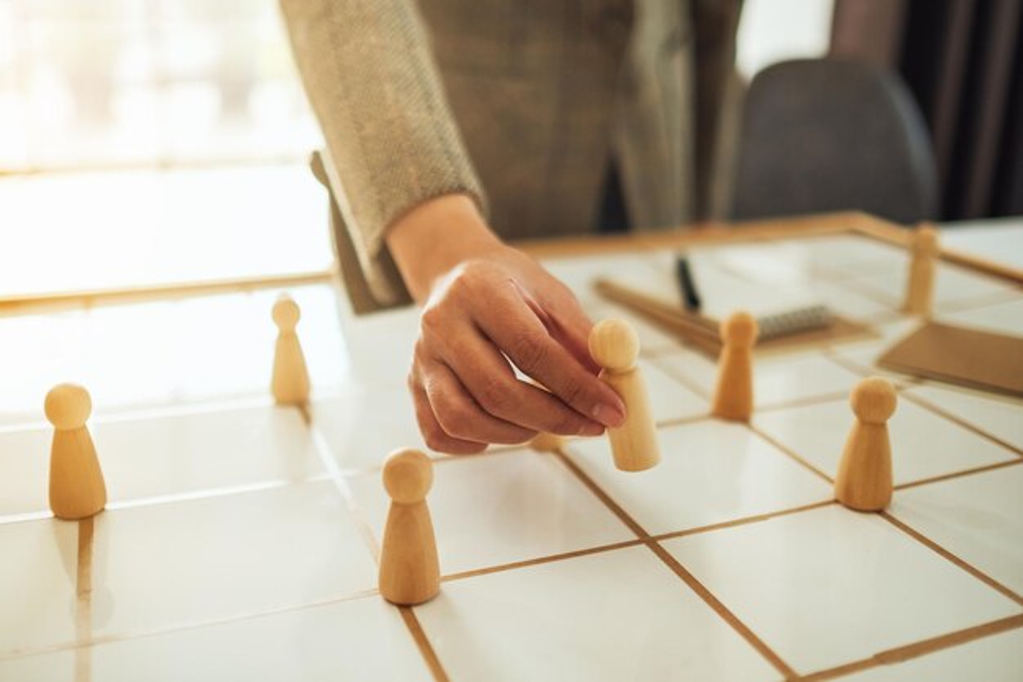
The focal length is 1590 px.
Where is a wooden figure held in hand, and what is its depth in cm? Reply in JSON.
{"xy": [631, 393], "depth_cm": 69.1}
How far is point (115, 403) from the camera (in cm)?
80.5
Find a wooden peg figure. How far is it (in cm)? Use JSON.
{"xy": [409, 532], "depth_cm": 63.5}
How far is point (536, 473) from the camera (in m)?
0.743
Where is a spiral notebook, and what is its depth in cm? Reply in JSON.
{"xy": [719, 300], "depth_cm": 95.3}
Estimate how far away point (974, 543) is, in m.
0.687
